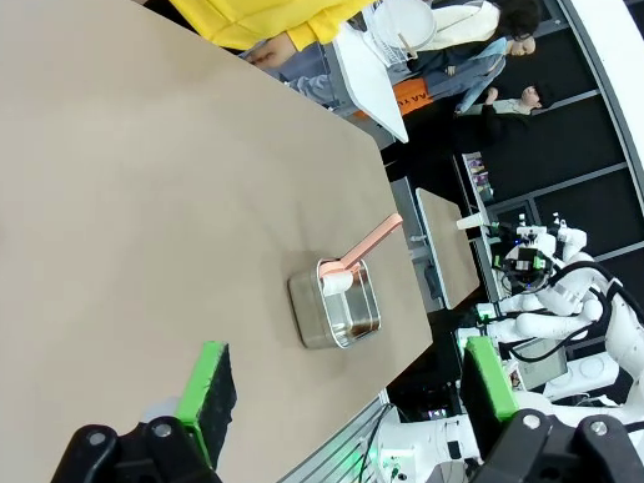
Which object, the table located at (x=94, y=207) or the point at (x=629, y=180), has more distance to the camera?
point at (x=629, y=180)
Find the distance between the point at (x=38, y=162) and the camera. In cm, please.
32
What's the difference between how far the point at (x=630, y=8) is and how far the point at (x=23, y=82) is from the camera in cm?
290
distance from camera to the point at (x=25, y=205) in cm?
31
